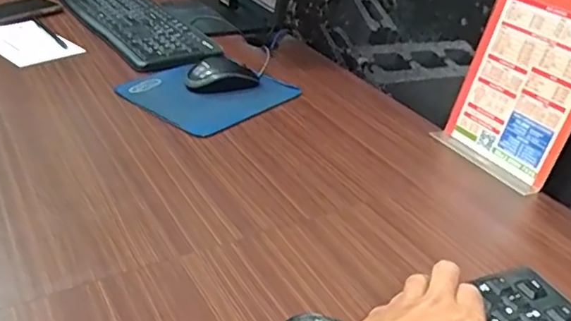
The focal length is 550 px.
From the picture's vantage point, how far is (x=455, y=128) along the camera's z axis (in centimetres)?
74.2

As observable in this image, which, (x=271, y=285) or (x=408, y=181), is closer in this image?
(x=271, y=285)

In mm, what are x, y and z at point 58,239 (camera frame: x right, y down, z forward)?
(-205, 71, 487)

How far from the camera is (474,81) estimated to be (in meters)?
0.716

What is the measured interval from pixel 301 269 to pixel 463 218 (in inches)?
7.66

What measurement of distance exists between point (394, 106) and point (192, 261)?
43.7cm

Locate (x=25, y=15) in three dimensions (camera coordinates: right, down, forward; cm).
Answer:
(-46.4, -25.9, 95.8)

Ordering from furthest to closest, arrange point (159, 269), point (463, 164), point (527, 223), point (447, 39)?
point (447, 39) → point (463, 164) → point (527, 223) → point (159, 269)

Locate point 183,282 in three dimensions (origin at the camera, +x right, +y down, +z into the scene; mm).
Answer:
(-88, 105, 472)

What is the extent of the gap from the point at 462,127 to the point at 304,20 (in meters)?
0.435

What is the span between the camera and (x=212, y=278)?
48.1cm

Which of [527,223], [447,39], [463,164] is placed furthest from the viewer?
[447,39]

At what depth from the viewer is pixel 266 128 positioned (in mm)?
710

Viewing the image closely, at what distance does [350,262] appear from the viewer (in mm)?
514

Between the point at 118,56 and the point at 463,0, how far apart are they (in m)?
0.505

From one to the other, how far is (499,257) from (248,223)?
0.800 feet

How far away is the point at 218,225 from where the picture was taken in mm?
526

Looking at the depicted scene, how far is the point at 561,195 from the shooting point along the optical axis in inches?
26.32

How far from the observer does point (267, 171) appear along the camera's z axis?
619 millimetres

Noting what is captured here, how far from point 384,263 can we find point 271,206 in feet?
0.412

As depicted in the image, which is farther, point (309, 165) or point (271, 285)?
point (309, 165)

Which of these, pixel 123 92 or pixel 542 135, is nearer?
pixel 542 135

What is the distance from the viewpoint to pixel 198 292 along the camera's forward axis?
469mm
